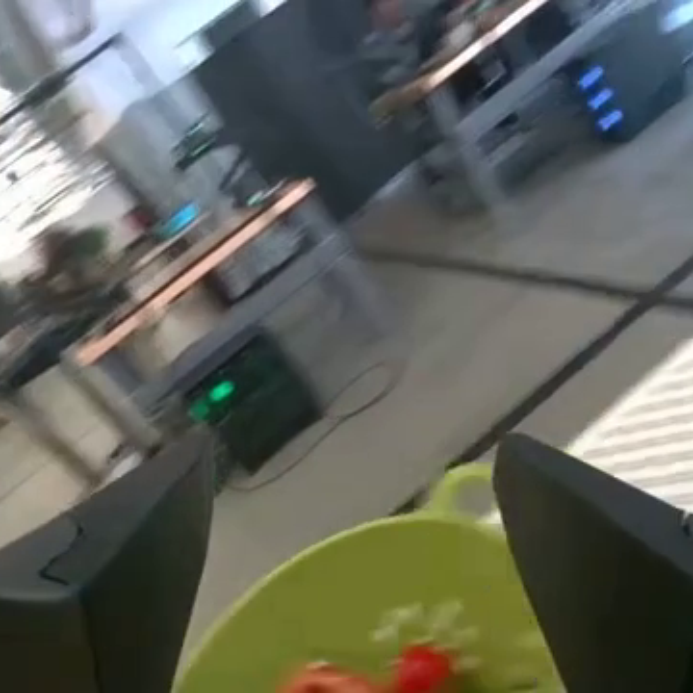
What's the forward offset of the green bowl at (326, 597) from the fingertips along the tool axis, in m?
0.084 meters
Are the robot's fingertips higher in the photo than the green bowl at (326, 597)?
yes
